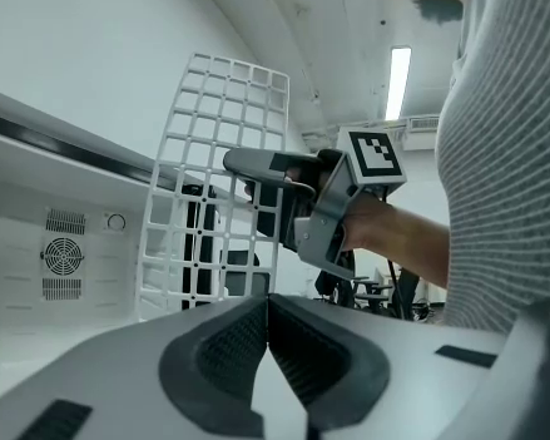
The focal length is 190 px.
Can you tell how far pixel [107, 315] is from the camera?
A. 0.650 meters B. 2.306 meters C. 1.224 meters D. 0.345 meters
D. 0.345 meters
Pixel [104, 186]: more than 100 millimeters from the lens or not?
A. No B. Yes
B. Yes
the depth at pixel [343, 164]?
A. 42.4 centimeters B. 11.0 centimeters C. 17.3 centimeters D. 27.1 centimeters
C. 17.3 centimeters
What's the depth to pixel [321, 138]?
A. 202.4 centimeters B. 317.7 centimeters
B. 317.7 centimeters
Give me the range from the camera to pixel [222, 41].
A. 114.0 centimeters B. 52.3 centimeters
A. 114.0 centimeters
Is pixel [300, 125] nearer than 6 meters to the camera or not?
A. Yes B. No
A. Yes
